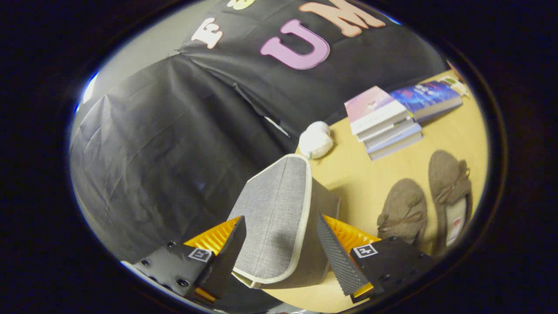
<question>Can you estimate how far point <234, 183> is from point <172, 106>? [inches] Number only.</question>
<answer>23.0</answer>
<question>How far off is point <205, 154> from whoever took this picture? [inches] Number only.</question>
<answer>23.0</answer>
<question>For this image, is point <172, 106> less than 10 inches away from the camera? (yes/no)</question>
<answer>no</answer>
